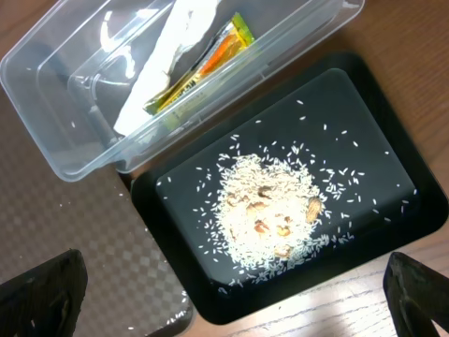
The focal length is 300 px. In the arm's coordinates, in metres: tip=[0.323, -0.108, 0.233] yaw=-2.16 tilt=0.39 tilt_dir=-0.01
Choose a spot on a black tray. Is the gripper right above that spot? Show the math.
Black tray: pixel (332, 94)
Spot straight below the gripper: (281, 178)
Error right in the picture ≈ 0.048 m
Error up in the picture ≈ 0.088 m
Picture right, in the arm's axes = (cos(yaw), sin(yaw)) = (cos(-2.16), sin(-2.16)) = (-0.556, -0.831)
Picture up, in the arm's axes = (-sin(yaw), cos(yaw)) = (0.831, -0.556)
Move = error right × picture right + error up × picture up = 0.048 × (-0.556, -0.831) + 0.088 × (0.831, -0.556) = (0.046, -0.089) m
New position = tip + move = (0.323, -0.108) + (0.046, -0.089) = (0.369, -0.197) m
Distance to move = √(0.046² + (-0.089)²) = 0.100 m
Lined up (within 0.02 m)? 0.100 ≥ 0.02, so no
